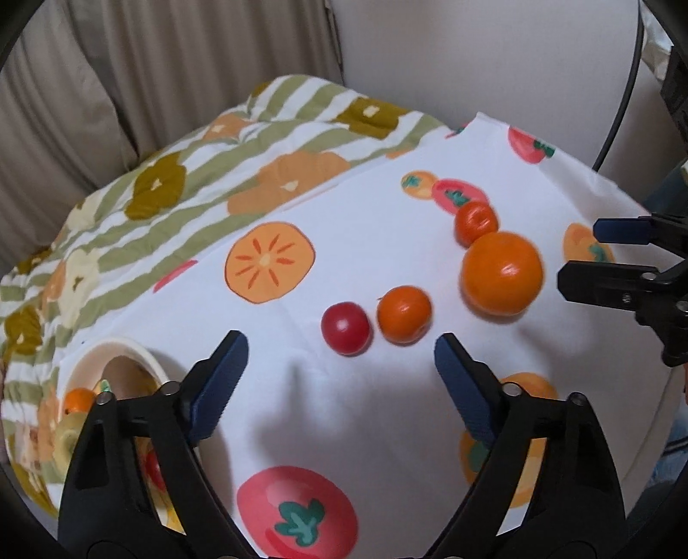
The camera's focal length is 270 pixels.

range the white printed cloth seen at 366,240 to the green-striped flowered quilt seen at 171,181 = 67 cm.
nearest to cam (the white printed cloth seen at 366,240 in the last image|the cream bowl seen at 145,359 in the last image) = The cream bowl.
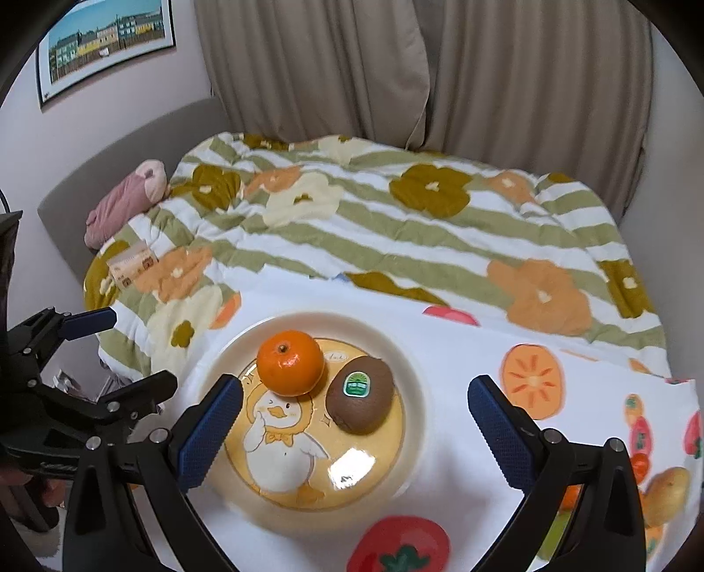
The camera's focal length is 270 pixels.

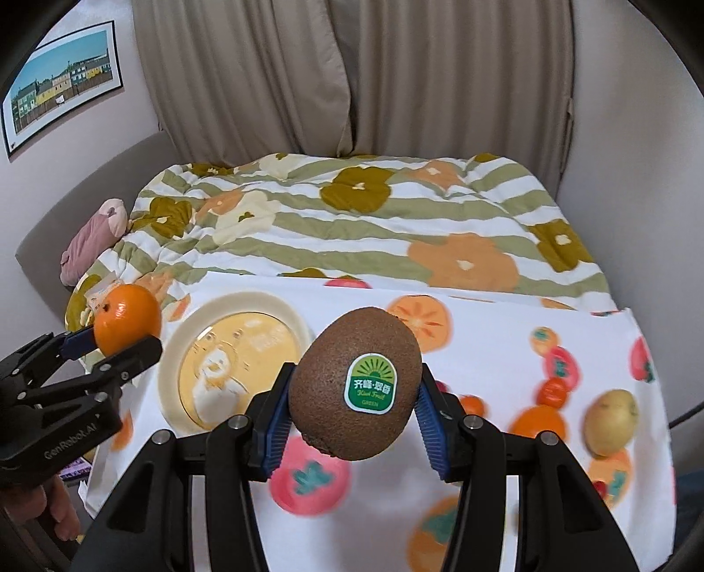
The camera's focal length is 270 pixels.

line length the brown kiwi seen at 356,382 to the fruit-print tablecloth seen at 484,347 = 25 cm.
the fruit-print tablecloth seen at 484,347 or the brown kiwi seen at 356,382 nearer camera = The brown kiwi.
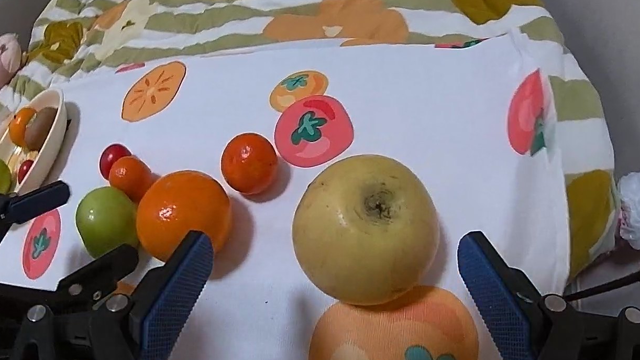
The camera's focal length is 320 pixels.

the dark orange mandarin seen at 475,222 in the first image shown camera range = 19 cm.
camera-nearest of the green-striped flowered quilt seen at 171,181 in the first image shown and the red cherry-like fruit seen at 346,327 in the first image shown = The red cherry-like fruit.
